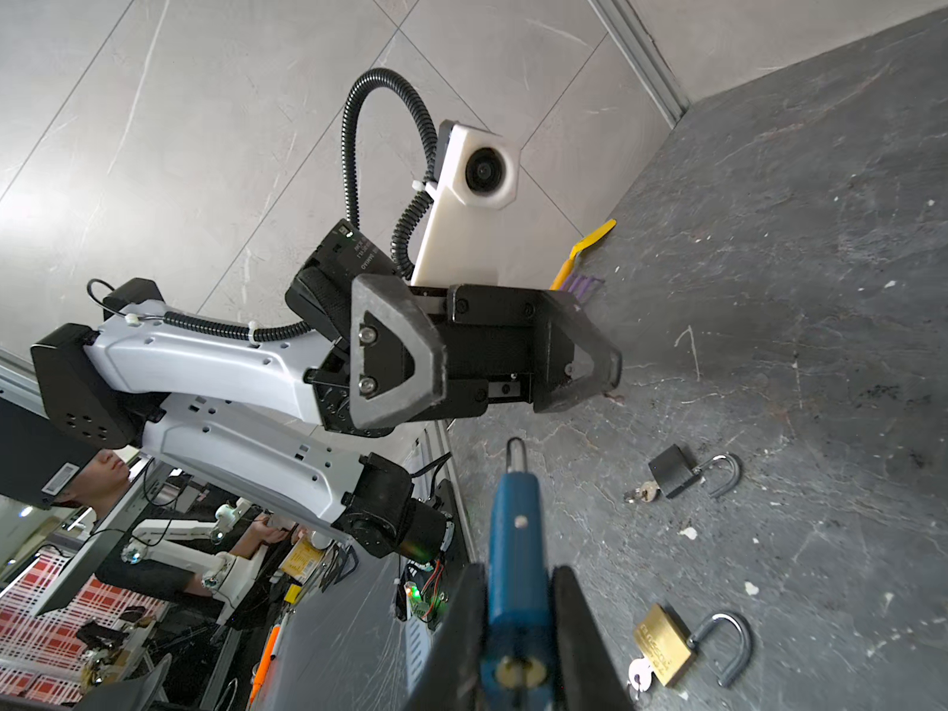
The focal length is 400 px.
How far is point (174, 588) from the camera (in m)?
1.140
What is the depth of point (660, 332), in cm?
43.5
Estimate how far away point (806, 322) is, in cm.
31.1
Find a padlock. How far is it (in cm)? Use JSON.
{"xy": [659, 638], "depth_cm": 25.7}
